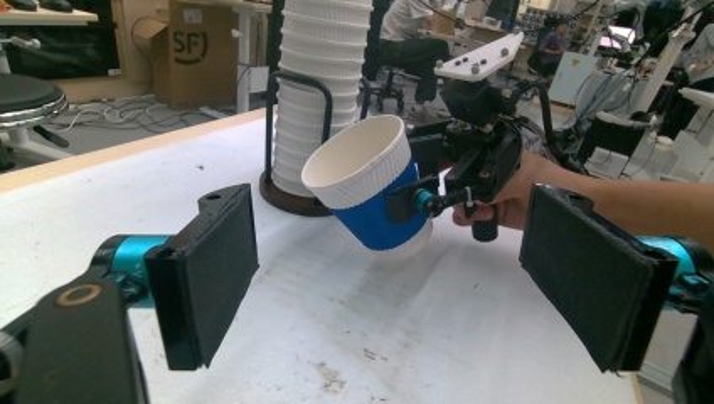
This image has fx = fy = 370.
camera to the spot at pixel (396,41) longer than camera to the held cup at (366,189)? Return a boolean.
True
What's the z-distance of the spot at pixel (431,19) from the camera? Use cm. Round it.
It's about 264 cm away.
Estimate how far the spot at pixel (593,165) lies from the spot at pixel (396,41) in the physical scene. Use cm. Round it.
Around 166 cm, point to point.
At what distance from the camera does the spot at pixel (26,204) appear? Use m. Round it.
It's about 0.31 m away.
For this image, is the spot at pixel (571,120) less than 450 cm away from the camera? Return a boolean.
True
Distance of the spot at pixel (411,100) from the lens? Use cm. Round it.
Around 331 cm.
